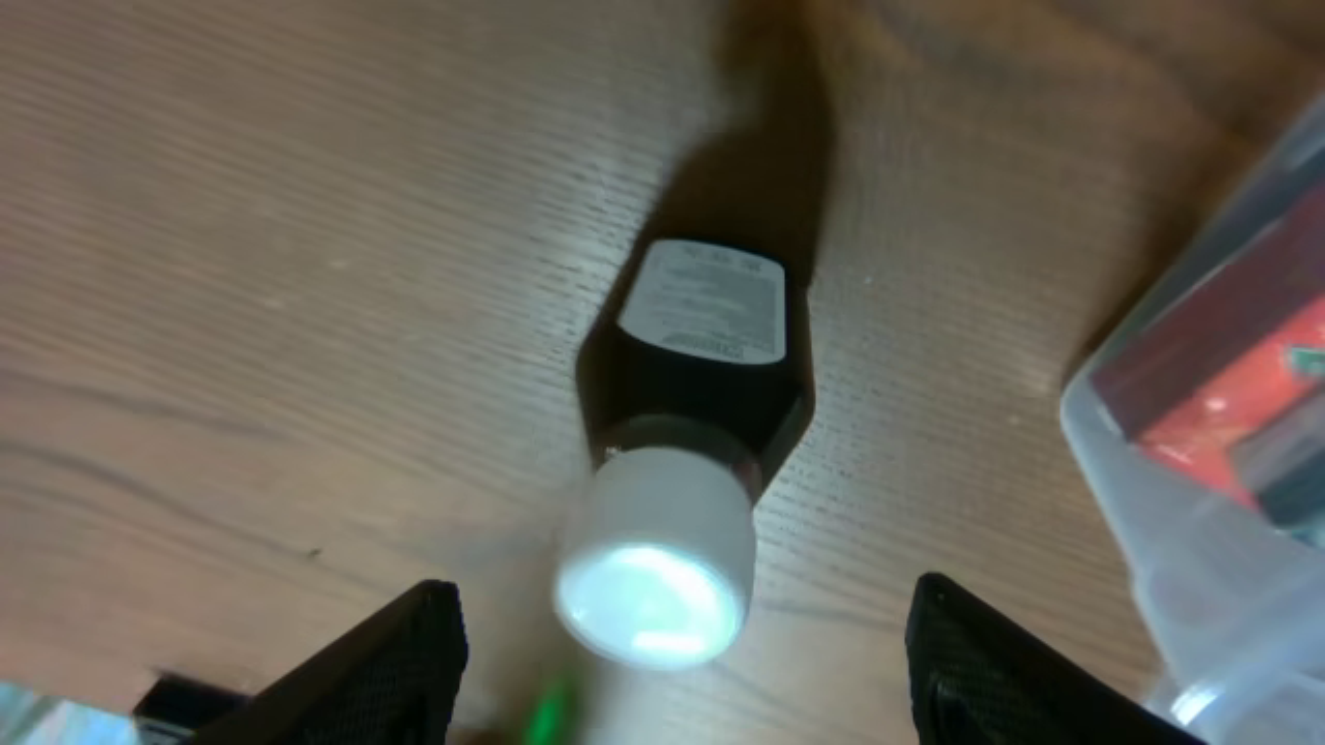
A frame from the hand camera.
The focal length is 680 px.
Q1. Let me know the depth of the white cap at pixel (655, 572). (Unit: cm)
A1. approx. 9.3 cm

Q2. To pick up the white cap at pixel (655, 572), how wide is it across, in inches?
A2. approx. 1.1 in

